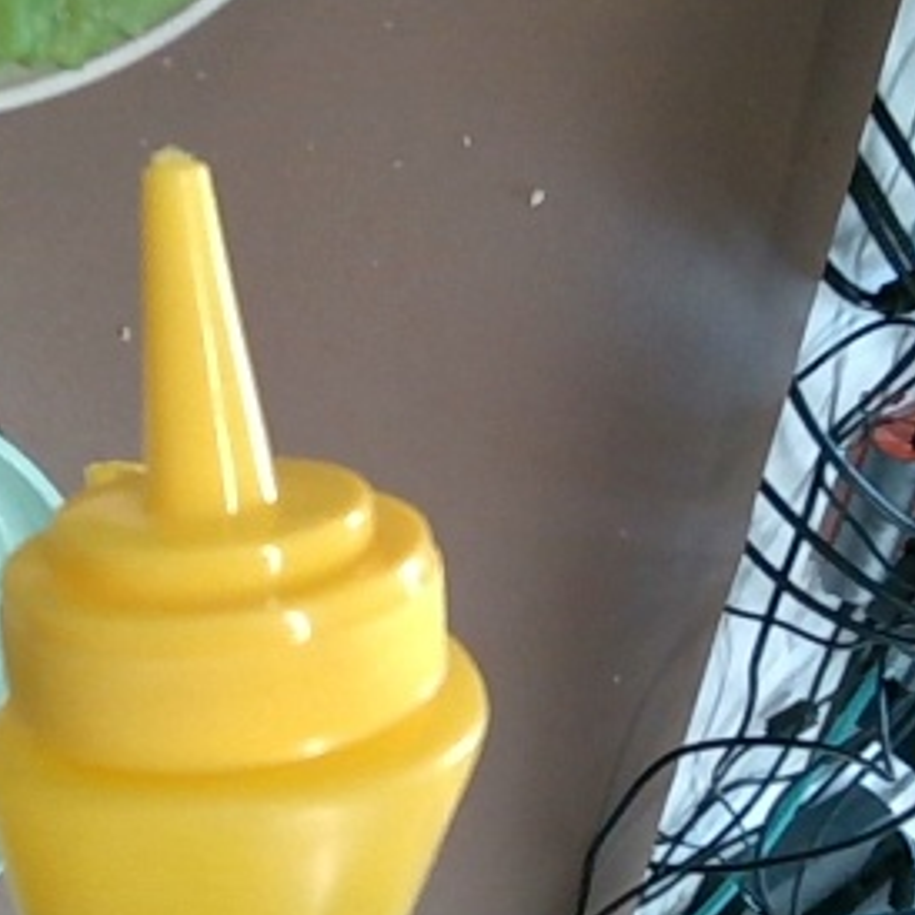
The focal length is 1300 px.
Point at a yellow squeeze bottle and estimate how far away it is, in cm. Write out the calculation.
Pixel: (225, 759)
Edges: (5, 703), (438, 841)
Size in the image = √((438 − 5)² + (841 − 703)²) = 454 px
True size ≈ 3.6 cm
Depth = focal length × true size / size in the image = 1300 × 3.6 / 454 = 10.3 cm
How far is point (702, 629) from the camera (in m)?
0.60
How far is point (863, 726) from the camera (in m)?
0.83
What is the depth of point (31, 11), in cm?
21.3
